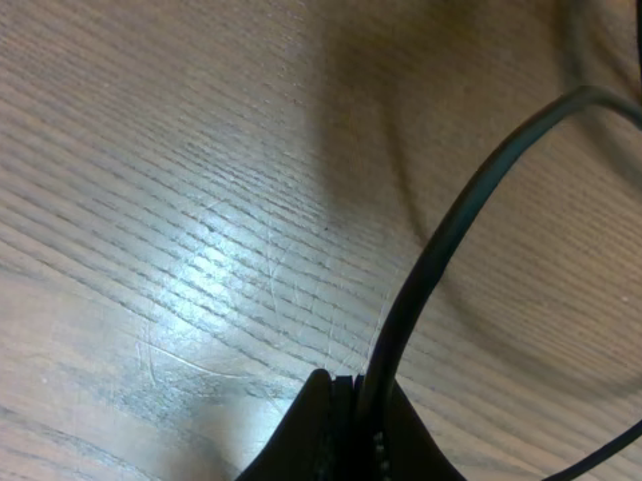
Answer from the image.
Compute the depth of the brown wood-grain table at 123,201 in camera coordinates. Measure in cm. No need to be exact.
17

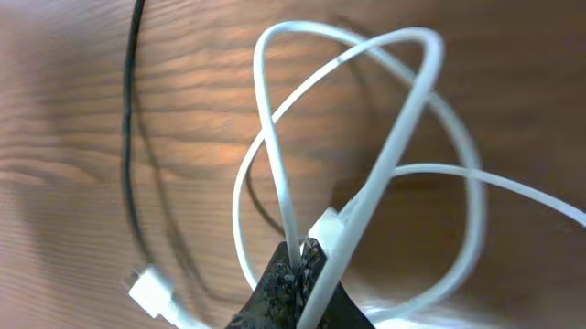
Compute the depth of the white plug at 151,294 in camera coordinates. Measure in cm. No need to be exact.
16

